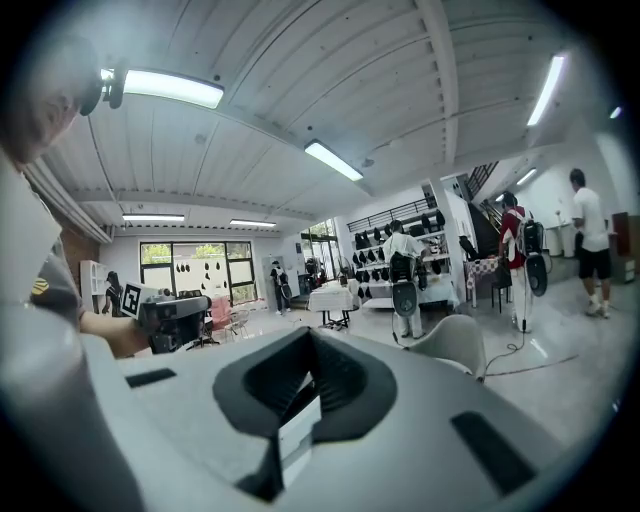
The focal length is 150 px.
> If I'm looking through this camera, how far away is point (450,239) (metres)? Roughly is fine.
About 2.6 metres
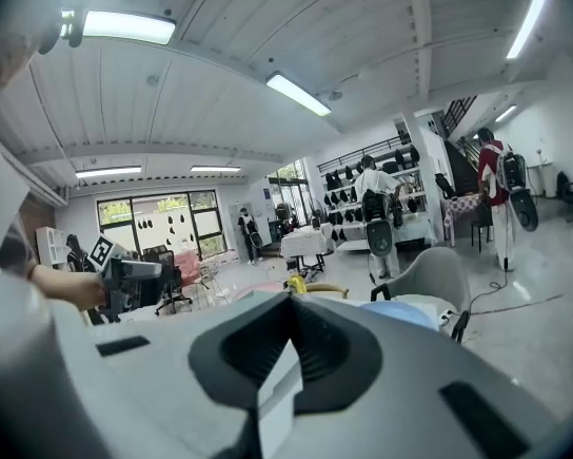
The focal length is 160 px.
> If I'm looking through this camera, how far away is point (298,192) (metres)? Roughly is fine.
About 5.6 metres
